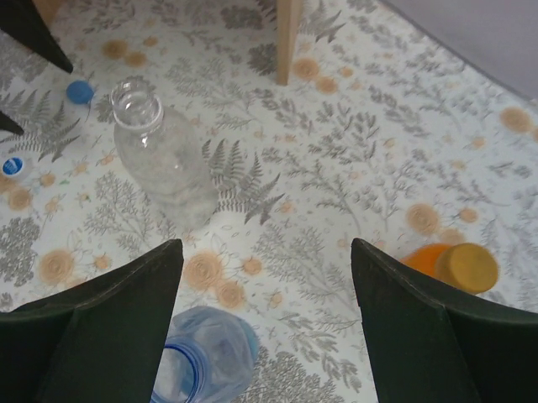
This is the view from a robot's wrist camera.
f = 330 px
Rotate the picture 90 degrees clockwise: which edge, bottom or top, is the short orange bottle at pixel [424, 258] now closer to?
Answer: bottom
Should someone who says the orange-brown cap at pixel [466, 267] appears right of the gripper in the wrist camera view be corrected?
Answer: no
